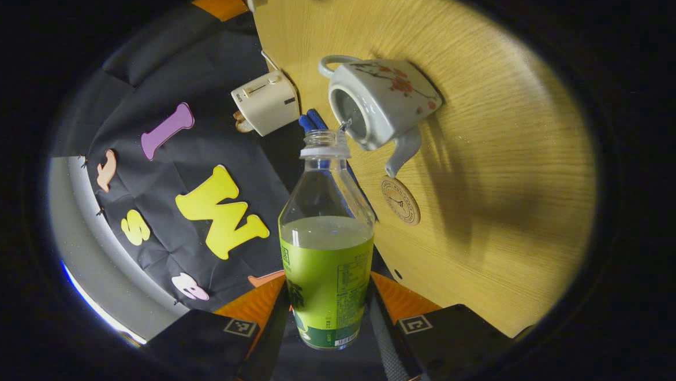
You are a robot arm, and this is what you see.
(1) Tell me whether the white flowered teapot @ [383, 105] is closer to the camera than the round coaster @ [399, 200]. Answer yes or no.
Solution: Yes.
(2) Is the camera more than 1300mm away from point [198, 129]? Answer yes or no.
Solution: No.
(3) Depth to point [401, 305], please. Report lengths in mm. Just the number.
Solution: 78
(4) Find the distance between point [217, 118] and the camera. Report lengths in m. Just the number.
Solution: 0.55
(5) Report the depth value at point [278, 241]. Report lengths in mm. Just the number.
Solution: 648
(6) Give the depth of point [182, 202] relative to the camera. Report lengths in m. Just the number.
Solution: 0.56
